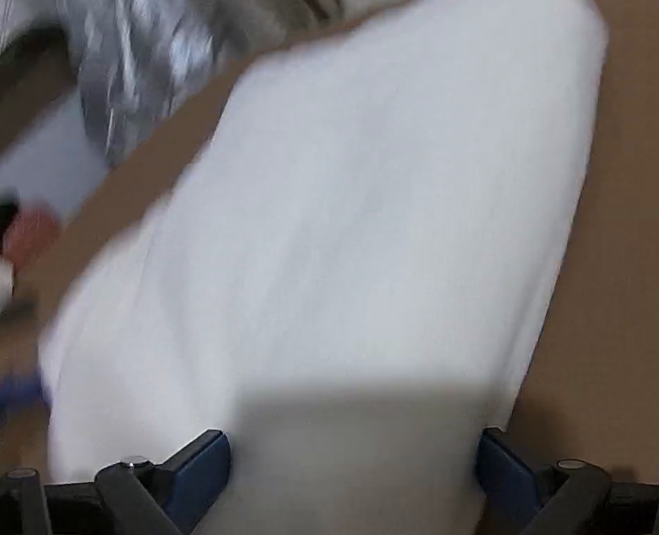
(1) What distance is the spot at column 155, row 93 from the camera at in meters?
Solution: 1.084 m
(2) What distance is the spot at column 206, row 32 from the camera at in meters?
Solution: 1.097 m
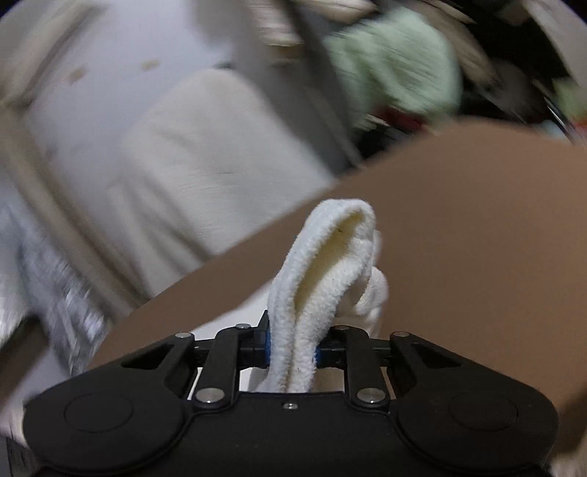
(3) What distance is the spot at column 263, row 350 from the camera at in meters?
Solution: 0.096 m
(4) What distance is the spot at column 163, row 134 from the camera at in meters?
Solution: 0.796 m
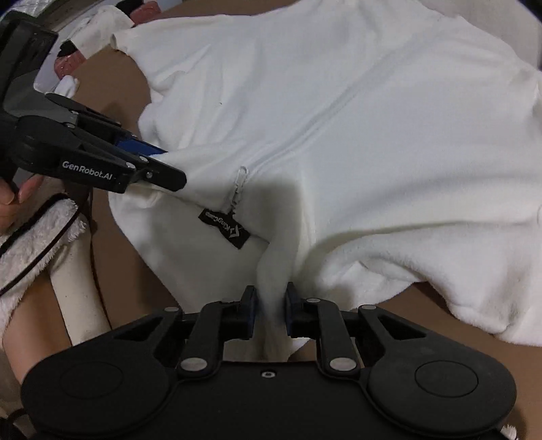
(5) What distance is the spot at column 347, row 165 from the camera at in meters?
Solution: 0.157 m
(6) What distance is the spot at column 194, row 181 from the camera at in meters?
Solution: 0.180 m
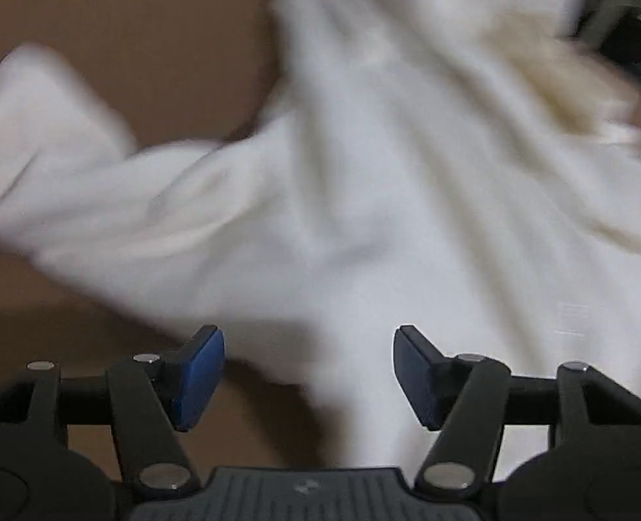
(7) What distance is the spot at column 438, row 401 from the camera at in meters?
Solution: 0.110 m
(8) What distance is the spot at column 52, row 416 from the camera at in meters?
Solution: 0.074 m
